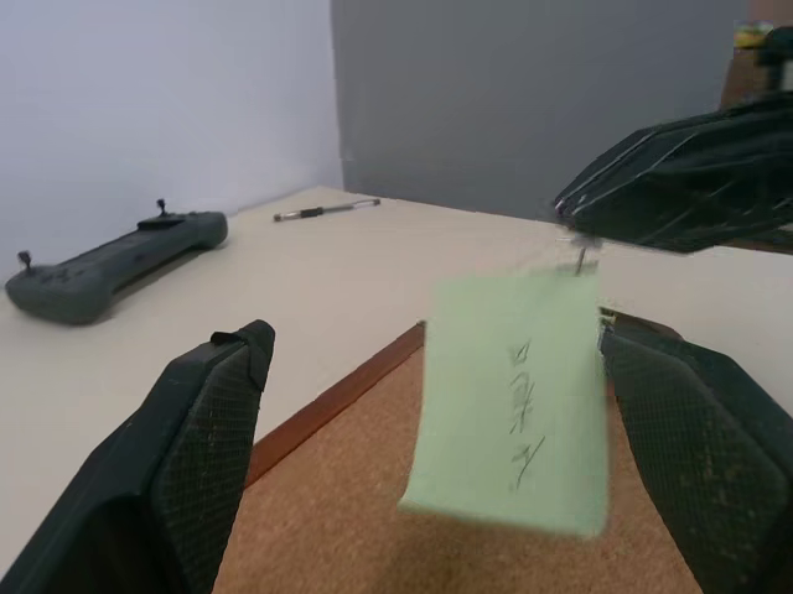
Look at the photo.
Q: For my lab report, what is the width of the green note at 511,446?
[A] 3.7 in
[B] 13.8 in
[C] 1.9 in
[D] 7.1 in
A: C
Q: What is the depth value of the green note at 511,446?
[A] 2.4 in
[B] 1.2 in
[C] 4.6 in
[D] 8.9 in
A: C
